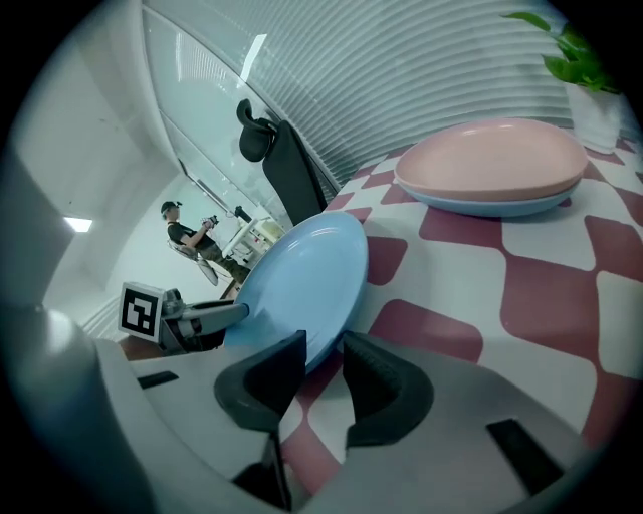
[INFO] measured depth of pixel (303, 273): 215 mm
[INFO] pixel (266, 239) camera distance: 1267 mm
[INFO] pixel (238, 310)/pixel (448, 287) closer to camera: Pixel (448, 287)
[INFO] camera depth of pixel (242, 279): 2022 mm
[INFO] farther object (pixel (387, 171) | pixel (233, 176)): Pixel (233, 176)
